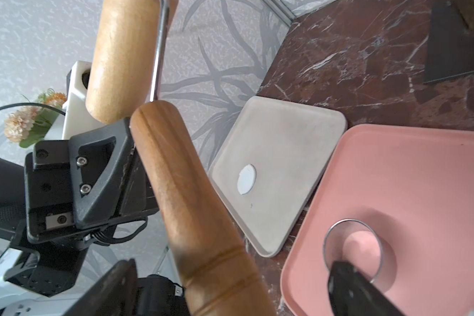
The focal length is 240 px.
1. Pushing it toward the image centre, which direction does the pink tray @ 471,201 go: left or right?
left
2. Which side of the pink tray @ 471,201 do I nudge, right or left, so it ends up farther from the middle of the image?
left
